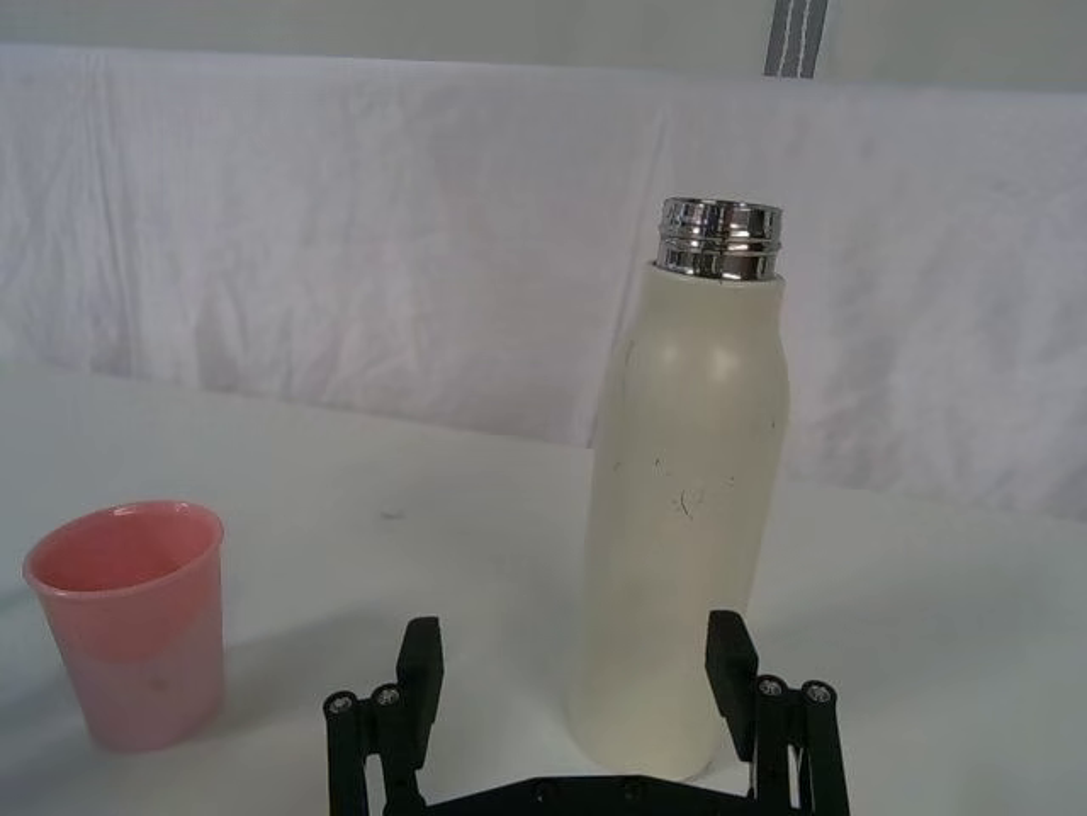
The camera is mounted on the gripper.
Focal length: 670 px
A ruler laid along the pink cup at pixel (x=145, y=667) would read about 3.9 inches.
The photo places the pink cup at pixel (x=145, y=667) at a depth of 10.0 inches.
